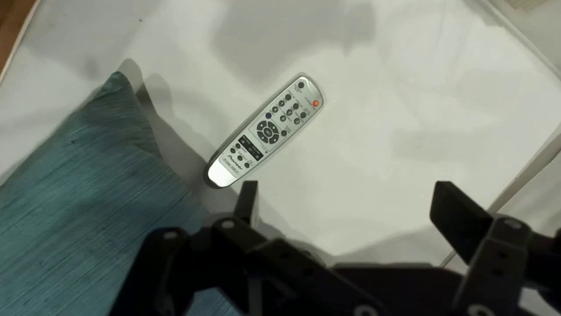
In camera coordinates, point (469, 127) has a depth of 17.3 inches.
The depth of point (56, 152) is 10.5 inches.
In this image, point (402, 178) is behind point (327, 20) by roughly 2.7 inches.
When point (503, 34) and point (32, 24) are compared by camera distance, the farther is point (503, 34).
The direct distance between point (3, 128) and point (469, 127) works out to 22.1 inches.
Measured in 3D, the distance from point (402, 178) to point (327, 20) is 8.9 inches.
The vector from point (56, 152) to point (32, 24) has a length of 6.2 inches.
